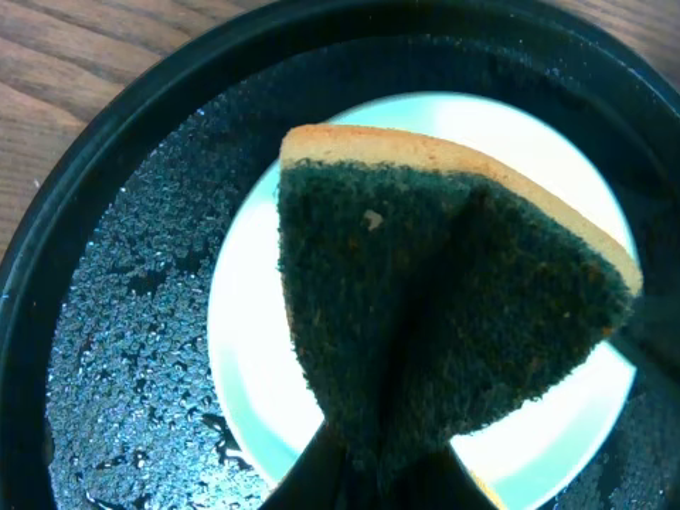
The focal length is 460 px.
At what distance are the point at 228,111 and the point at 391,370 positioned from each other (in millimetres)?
151

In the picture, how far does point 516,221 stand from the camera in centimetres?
6.0

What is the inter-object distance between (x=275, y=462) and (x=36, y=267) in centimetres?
11.9

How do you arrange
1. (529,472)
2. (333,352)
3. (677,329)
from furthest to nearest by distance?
(529,472) → (677,329) → (333,352)

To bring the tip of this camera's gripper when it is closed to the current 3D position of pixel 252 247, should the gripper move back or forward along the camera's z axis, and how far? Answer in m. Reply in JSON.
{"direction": "forward", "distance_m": 0.098}

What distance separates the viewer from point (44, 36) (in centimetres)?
18.4

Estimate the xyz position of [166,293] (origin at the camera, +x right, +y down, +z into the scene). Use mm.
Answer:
(-69, 16, 191)

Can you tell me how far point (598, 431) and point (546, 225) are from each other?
0.209 m

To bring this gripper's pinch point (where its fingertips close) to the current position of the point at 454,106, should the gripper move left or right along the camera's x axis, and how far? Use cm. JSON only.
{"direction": "right", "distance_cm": 4.4}

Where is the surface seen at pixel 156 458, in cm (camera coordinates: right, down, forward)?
(-7.4, 8.3, 19.2)

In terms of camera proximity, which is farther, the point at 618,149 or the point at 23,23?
the point at 618,149

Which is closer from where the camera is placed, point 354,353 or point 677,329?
point 354,353

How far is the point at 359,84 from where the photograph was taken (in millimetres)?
198

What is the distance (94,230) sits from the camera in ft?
0.608

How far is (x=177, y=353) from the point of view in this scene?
0.192 metres

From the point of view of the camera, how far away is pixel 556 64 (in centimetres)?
20.6

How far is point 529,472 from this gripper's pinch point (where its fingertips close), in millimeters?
166

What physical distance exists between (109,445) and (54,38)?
0.160 metres

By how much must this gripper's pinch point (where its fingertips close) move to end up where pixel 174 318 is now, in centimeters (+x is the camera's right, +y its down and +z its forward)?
(-7.3, -0.8, 9.7)

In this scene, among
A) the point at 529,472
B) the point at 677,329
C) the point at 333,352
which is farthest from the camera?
the point at 529,472

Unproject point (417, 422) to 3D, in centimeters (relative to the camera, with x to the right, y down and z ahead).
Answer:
(1.2, 2.5, 6.7)

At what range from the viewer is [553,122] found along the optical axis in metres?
0.212

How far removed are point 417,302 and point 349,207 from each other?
0.063ft

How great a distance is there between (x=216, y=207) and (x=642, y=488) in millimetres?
252

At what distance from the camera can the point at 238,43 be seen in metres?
0.178

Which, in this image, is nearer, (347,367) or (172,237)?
(347,367)

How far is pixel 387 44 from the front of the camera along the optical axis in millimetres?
199
